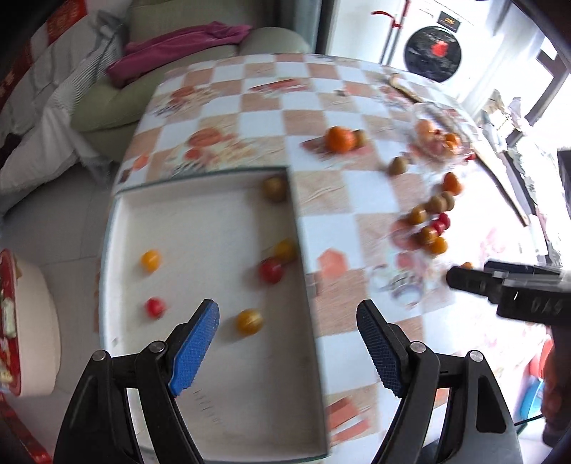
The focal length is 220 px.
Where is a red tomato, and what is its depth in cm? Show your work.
Pixel: (270, 270)
Edges: (266, 259), (274, 283)
Span in pixels = sqrt((274 - 266)^2 + (283 - 259)^2) = 25 px
Real span ≈ 2.3 cm
Depth = focal length * real span / span in pixels = 220 * 2.3 / 25 = 20.2 cm
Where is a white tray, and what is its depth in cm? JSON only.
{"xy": [252, 405], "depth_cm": 16.4}
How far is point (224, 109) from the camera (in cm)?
29.7
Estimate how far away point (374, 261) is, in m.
0.225
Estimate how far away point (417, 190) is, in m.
0.264
